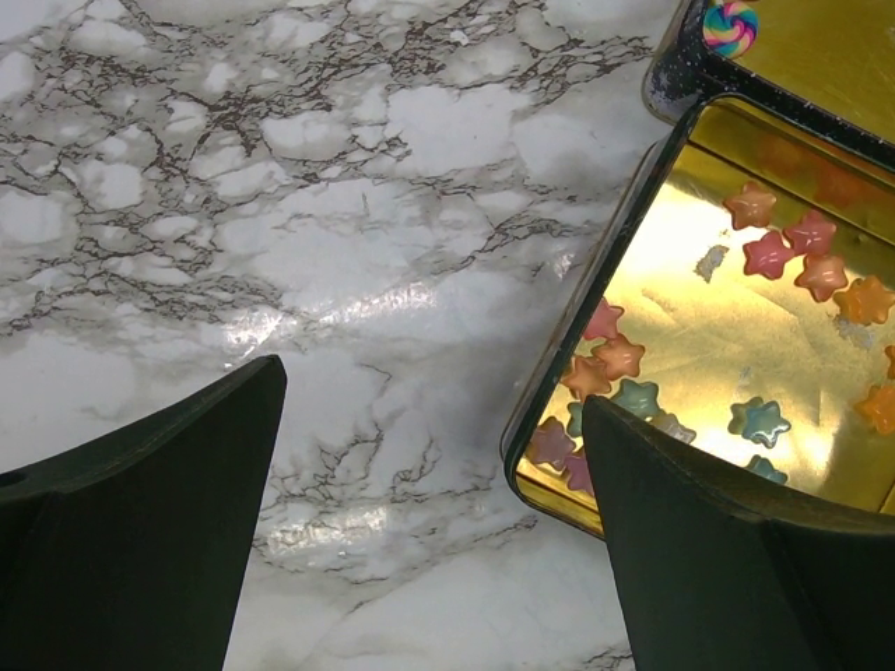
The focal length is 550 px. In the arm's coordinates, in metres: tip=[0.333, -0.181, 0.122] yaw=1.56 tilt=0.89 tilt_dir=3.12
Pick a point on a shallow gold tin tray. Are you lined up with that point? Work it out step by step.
Shallow gold tin tray: at (734, 336)
Going straight down, the gripper lands at: (437, 386)
Error right in the picture ≈ 0.135 m
Error up in the picture ≈ 0.022 m
Picture right, in the arm's axes = (cos(yaw), sin(yaw)) = (cos(1.56), sin(1.56)) = (0.011, 1.000)
Picture up, in the arm's axes = (-sin(yaw), cos(yaw)) = (-1.000, 0.011)
Move = error right · picture right + error up · picture up = 0.135 · (0.011, 1.000) + 0.022 · (-1.000, 0.011) = (-0.021, 0.135) m
New position = tip + move = (0.333, -0.181) + (-0.021, 0.135) = (0.312, -0.046) m
Length of the move = √((-0.021)² + 0.135²) = 0.137 m
Lined up (within 0.02 m)? 0.137 ≥ 0.02, so no
